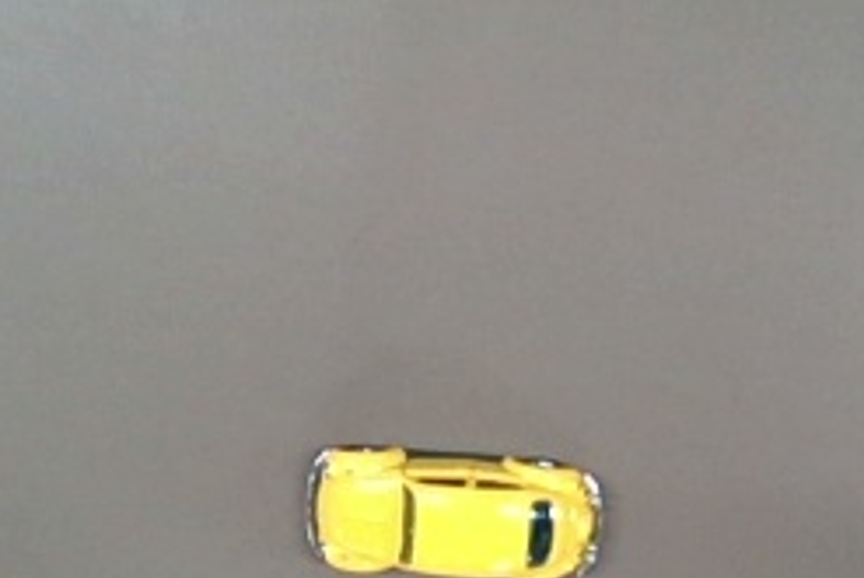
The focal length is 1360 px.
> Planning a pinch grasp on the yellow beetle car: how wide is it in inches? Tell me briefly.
Probably around 1.8 inches.
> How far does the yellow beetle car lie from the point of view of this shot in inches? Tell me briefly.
Roughly 19.6 inches.
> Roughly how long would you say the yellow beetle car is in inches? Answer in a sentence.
I'd guess 4.3 inches.
